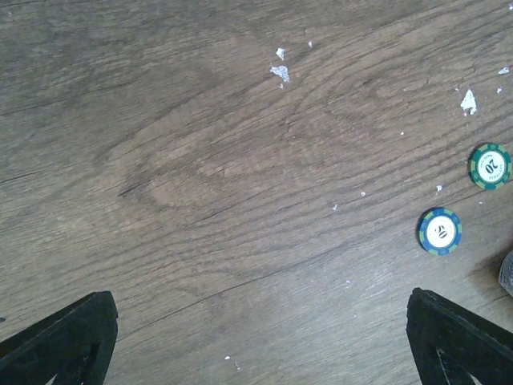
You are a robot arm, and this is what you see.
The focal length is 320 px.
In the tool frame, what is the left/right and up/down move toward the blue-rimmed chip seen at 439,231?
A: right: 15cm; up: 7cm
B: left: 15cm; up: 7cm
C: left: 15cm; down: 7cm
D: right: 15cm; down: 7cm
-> D: right: 15cm; down: 7cm
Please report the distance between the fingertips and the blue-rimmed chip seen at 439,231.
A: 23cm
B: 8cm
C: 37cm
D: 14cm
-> A: 23cm
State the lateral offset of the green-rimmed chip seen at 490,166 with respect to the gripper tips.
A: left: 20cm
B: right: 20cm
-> B: right: 20cm
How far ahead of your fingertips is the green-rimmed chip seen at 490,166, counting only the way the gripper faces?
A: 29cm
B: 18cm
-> B: 18cm
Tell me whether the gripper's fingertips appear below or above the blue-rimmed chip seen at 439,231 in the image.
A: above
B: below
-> B: below
